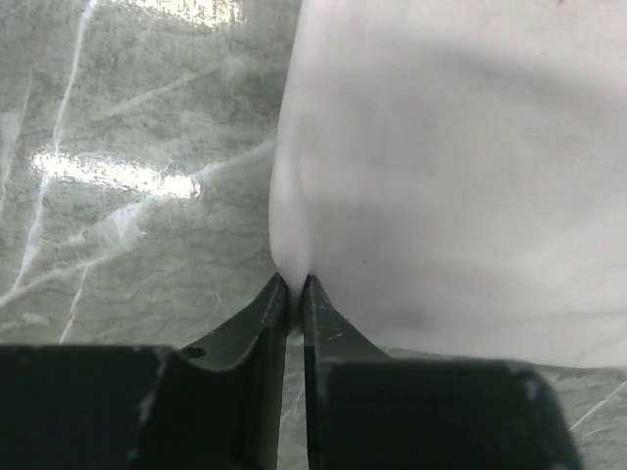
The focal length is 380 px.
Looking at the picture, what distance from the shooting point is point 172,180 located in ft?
0.43

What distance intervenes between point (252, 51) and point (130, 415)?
11.2 cm

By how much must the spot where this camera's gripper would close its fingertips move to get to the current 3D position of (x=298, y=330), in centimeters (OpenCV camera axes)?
(0.1, 1.9, 0.1)

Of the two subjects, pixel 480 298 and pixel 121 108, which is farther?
pixel 480 298

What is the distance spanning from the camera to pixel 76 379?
3.2 centimetres

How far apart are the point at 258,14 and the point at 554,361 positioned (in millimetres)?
187

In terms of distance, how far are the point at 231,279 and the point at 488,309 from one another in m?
0.10

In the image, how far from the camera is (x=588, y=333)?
0.545 feet

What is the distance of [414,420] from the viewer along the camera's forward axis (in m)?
0.03

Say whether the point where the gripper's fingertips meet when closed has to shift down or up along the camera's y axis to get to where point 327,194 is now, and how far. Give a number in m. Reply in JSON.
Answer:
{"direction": "up", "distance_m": 0.032}

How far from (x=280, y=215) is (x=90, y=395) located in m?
0.11

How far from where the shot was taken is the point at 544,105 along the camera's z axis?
12.4cm

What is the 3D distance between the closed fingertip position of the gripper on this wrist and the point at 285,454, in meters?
0.11

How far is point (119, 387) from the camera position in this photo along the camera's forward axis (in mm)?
33

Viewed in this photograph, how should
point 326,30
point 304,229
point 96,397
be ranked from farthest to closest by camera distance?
1. point 304,229
2. point 326,30
3. point 96,397

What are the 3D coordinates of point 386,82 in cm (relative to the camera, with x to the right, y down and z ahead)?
(2.3, -4.8, 11.8)

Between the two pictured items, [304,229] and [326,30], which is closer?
[326,30]

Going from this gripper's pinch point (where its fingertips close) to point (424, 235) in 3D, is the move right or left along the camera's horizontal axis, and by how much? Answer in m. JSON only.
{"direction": "right", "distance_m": 0.047}

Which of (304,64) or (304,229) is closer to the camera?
(304,64)

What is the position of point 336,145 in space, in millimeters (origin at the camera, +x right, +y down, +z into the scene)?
(8, -30, 125)

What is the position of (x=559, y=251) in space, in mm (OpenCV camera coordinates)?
(97, 5, 148)

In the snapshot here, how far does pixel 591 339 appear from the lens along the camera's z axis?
168 millimetres

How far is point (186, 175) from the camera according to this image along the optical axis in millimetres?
132

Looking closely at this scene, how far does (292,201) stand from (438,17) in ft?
0.23

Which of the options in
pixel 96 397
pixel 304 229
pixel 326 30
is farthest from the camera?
pixel 304 229

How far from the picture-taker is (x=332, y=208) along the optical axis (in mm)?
134

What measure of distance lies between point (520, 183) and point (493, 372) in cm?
12.2
